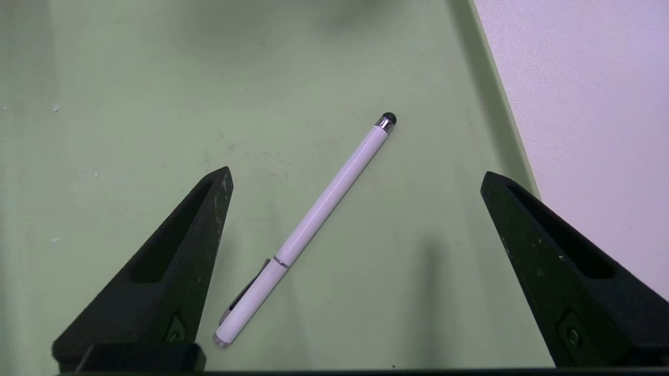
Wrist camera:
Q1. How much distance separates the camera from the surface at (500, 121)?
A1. Depth: 17.3 centimetres.

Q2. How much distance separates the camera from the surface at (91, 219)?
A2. Depth: 17.3 centimetres.

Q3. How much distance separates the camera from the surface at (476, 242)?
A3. Depth: 16.6 centimetres.

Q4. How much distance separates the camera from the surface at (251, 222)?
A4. Depth: 17.0 centimetres.

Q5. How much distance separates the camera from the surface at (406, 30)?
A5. Depth: 18.4 centimetres.

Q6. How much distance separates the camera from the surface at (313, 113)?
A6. Depth: 17.8 centimetres.

